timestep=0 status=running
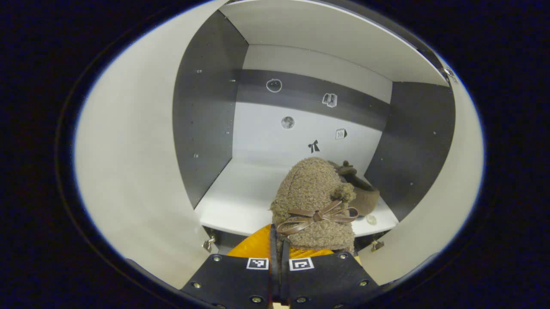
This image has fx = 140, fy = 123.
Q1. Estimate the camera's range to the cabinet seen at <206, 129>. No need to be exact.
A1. 197 millimeters

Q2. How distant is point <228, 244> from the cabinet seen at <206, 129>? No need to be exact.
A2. 325 millimeters

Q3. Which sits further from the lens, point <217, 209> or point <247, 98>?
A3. point <247, 98>

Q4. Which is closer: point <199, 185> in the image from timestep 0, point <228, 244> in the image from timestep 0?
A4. point <199, 185> in the image from timestep 0

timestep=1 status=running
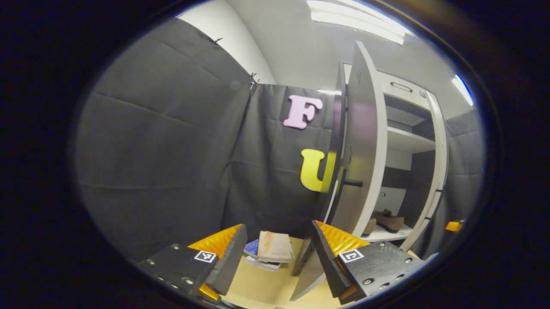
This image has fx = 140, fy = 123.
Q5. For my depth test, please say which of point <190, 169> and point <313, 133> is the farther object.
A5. point <313, 133>

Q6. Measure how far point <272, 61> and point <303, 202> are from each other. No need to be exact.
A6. 2290 millimeters

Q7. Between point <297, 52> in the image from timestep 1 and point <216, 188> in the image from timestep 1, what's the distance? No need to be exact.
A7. 2147 millimeters

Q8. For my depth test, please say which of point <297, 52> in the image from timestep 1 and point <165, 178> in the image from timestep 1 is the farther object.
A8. point <297, 52> in the image from timestep 1

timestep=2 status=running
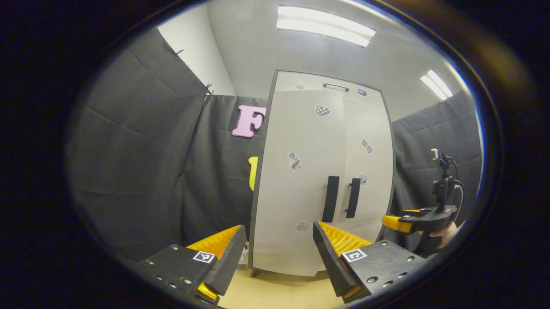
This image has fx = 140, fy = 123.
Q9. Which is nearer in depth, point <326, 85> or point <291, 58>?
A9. point <326, 85>

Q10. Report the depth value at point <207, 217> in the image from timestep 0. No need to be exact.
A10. 177 millimeters

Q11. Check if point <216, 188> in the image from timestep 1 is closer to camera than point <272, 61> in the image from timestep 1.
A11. yes

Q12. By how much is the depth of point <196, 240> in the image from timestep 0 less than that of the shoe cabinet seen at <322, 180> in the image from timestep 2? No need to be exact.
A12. 237 millimeters

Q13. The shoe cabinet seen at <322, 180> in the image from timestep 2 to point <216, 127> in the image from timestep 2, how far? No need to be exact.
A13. 995 millimeters

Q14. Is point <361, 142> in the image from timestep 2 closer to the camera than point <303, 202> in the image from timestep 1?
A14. yes

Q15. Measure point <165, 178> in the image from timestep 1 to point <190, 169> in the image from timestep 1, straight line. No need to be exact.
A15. 170 millimeters

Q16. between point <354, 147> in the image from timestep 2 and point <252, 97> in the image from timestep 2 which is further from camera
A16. point <252, 97> in the image from timestep 2

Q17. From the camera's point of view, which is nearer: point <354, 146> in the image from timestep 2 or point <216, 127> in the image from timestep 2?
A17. point <354, 146> in the image from timestep 2

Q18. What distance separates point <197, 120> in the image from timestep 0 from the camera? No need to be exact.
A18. 163 millimeters

